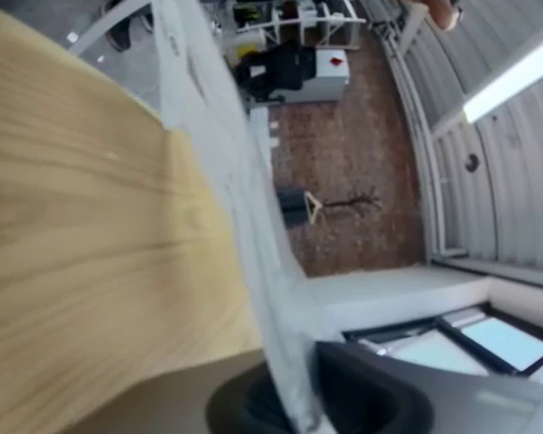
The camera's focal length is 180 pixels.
depth order the surface at (306, 114) vs the surface at (277, 96) - farther: surface at (306, 114)
lens-to-surface at (337, 252) distance (m): 2.38
the surface at (339, 183) observed depth (m): 2.49
lens-to-surface at (420, 248) distance (m): 2.12
depth at the surface at (372, 129) (m): 2.48
